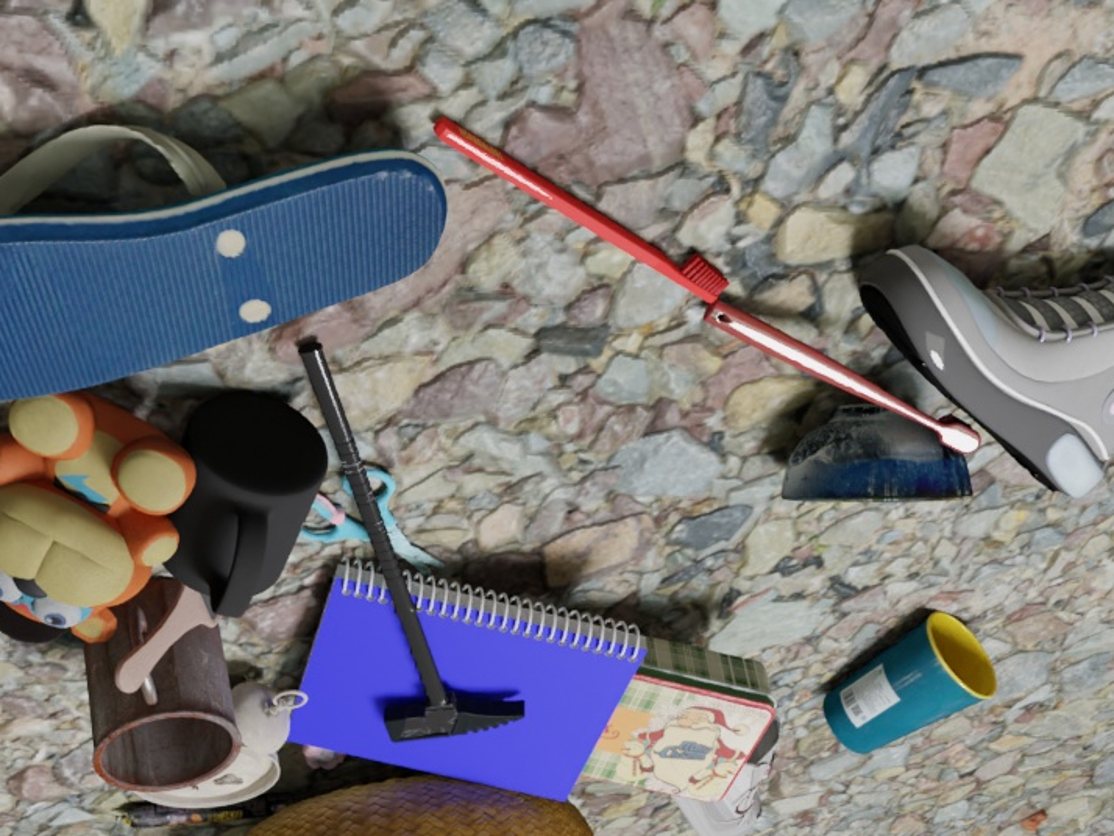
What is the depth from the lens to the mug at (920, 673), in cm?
116.3
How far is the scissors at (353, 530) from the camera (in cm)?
89.9
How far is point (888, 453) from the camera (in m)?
0.86
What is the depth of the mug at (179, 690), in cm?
88.1
